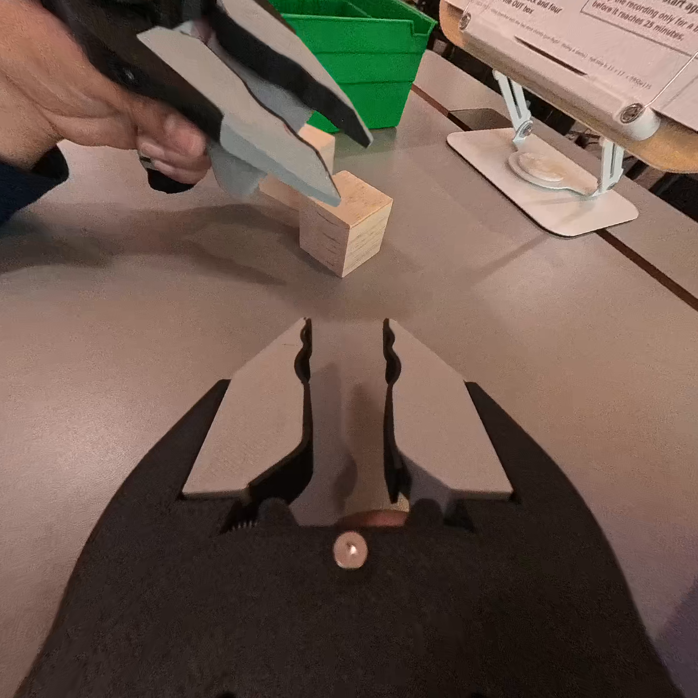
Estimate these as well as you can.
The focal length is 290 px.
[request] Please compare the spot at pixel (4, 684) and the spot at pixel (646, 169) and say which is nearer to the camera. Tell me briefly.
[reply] The closer one is the spot at pixel (4, 684).
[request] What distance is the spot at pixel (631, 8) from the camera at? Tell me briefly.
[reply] Roughly 21.4 cm.
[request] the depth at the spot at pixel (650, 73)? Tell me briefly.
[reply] 20.9 cm.
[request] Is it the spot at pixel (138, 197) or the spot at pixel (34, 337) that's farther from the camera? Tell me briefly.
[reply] The spot at pixel (138, 197) is the farther one.
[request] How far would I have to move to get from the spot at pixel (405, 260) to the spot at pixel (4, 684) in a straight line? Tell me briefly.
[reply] Somewhere around 31.4 cm.
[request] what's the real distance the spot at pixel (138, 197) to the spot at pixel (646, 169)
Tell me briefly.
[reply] 301.8 cm or so.
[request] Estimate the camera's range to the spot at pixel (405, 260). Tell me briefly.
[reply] Approximately 26.5 cm.
